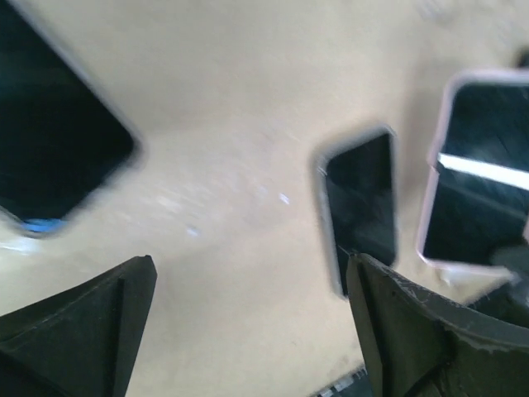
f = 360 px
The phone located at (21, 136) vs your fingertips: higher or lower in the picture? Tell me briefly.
The phone located at (21, 136) is higher in the picture.
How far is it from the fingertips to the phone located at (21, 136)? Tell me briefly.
Measured at the fingertips, my distance to the phone located at (21, 136) is 12.3 centimetres.
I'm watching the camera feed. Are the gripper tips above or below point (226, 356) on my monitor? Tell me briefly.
In the photo, the gripper tips are above point (226, 356).
